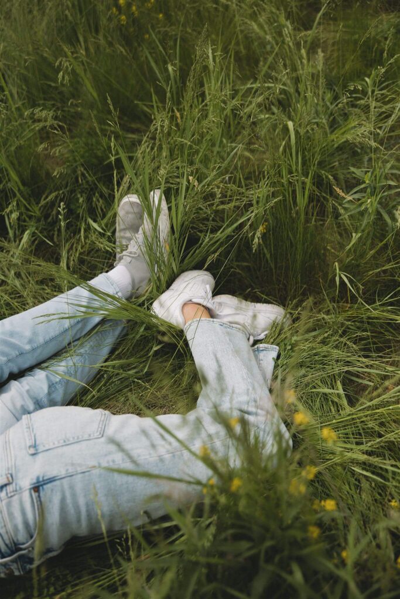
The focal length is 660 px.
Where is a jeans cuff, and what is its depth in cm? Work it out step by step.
Location: (214, 324)
Edges: (186, 322), (245, 330)
Span in pixels = sqrt((245 - 186)**2 + (330 - 322)**2) = 60 px
Physical span ~ 13.2 cm
Depth = focal length * physical span / span in pixels = 660 * 13.2 / 60 = 145.2 cm
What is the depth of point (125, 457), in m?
1.256
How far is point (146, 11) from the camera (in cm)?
176.2
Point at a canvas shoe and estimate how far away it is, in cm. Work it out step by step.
Location: (146, 241)
Edges: (133, 293), (159, 189)
Span in pixels = sqrt((159 - 133)**2 + (293 - 189)**2) = 107 px
Physical span ~ 25.9 cm
Depth = focal length * physical span / span in pixels = 660 * 25.9 / 107 = 159.8 cm
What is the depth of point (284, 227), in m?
1.567
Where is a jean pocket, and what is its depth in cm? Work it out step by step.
Location: (62, 427)
Edges: (24, 433), (106, 418)
Span in pixels = sqrt((106 - 24)**2 + (433 - 418)**2) = 83 px
Physical span ~ 16.2 cm
Depth = focal length * physical span / span in pixels = 660 * 16.2 / 83 = 128.8 cm
